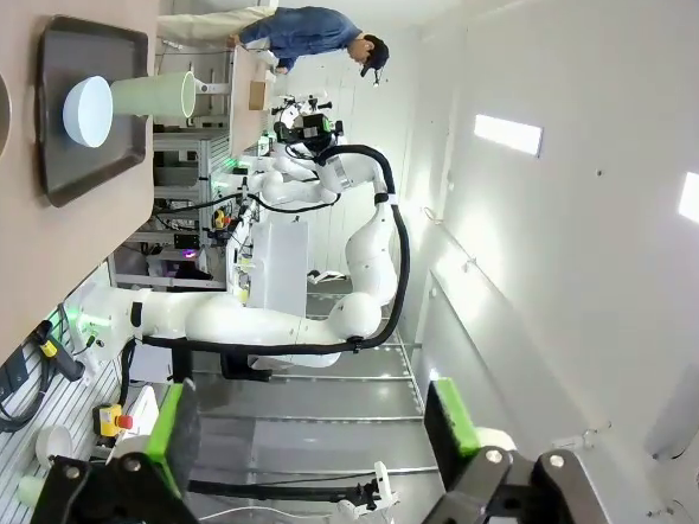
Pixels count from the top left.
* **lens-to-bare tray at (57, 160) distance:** 0.54 meters.
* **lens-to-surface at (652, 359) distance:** 1.39 meters.
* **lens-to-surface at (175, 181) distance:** 2.63 meters.
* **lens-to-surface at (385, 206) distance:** 1.08 meters.
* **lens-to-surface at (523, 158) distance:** 2.53 meters.
